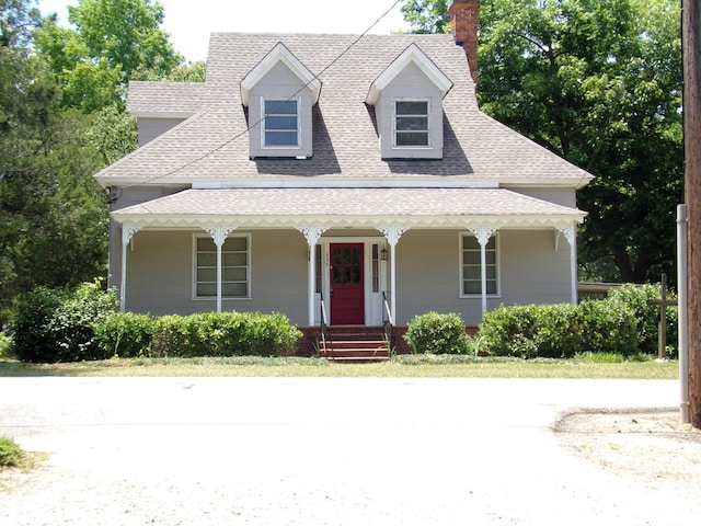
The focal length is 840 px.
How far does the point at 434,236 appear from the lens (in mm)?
20906

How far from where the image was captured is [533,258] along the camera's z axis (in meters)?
21.0

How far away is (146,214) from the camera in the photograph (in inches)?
713

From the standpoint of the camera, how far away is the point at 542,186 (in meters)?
21.3

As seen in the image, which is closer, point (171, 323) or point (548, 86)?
point (171, 323)

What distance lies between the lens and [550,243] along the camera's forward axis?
21.0m

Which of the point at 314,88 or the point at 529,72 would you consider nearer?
the point at 314,88

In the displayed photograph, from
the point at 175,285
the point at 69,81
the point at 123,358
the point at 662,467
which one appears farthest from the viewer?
the point at 69,81

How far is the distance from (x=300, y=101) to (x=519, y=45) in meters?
12.1

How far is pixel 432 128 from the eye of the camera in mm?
21500

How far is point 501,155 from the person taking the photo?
21766 mm

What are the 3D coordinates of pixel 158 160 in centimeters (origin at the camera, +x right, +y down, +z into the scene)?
(-477, -254, 2077)

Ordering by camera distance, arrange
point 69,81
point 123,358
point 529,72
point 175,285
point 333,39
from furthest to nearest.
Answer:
point 69,81 > point 529,72 > point 333,39 > point 175,285 > point 123,358

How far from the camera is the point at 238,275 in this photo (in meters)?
20.8

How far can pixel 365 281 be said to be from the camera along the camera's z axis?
68.4 feet

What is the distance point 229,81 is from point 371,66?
4.14 metres

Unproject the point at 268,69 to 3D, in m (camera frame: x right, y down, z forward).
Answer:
(-2.07, -4.91, 21.27)

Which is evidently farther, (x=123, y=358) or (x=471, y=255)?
(x=471, y=255)

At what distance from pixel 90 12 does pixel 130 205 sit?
119 ft

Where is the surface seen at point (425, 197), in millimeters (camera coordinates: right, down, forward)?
(1800, -1564, 20094)

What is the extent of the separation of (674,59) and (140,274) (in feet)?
64.3

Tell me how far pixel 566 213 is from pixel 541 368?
16.2ft

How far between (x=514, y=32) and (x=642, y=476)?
25442 mm
